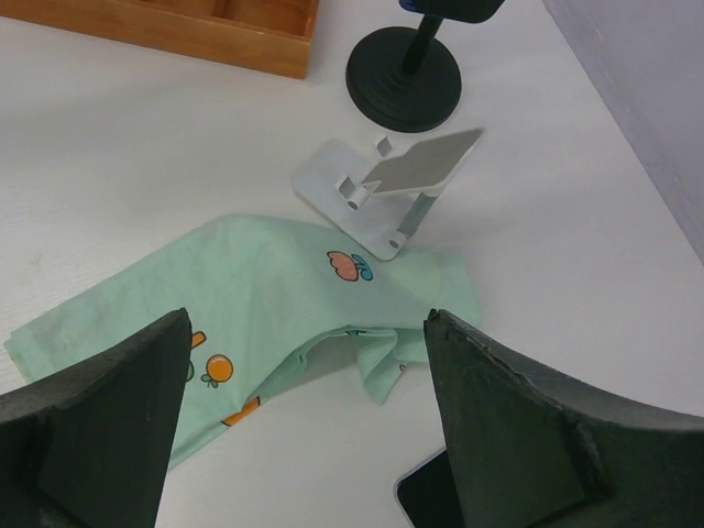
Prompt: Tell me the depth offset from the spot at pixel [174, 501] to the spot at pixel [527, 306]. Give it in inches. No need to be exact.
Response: 4 in

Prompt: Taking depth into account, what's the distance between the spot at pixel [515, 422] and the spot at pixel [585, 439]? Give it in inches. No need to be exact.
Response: 1 in

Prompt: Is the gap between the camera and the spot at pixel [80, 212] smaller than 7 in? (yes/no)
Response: no

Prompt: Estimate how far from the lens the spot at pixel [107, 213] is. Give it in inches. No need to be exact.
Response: 15 in

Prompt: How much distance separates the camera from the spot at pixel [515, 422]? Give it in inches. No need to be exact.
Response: 3 in

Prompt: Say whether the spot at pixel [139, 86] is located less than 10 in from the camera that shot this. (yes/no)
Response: no

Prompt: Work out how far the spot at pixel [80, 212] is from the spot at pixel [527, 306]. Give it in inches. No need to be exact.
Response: 15 in

